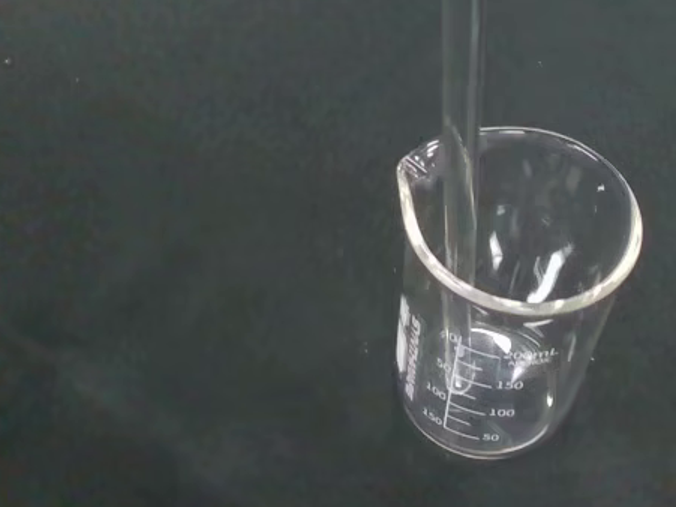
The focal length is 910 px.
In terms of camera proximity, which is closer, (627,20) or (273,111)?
(273,111)

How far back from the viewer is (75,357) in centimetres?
34.0

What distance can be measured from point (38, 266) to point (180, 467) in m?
0.106

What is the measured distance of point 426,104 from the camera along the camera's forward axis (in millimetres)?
422

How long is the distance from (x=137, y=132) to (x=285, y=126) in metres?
0.065

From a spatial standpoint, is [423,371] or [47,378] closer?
[423,371]

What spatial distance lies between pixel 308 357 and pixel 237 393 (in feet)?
0.094

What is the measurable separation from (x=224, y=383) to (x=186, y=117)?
0.457 ft

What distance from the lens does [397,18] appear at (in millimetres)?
461

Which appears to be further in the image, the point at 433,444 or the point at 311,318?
the point at 311,318

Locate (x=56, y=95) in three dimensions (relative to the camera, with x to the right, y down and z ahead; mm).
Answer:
(-127, -72, 425)

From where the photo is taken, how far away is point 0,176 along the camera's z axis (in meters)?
0.395

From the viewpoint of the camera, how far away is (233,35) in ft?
1.483

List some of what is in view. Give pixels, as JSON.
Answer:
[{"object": "glass rod", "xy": [460, 180]}]

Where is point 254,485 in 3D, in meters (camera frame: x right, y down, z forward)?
(-0.028, 0.077, 0.309)

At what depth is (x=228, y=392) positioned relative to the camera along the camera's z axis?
1.084ft

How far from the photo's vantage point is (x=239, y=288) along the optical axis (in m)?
0.358

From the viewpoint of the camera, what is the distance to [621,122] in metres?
0.414
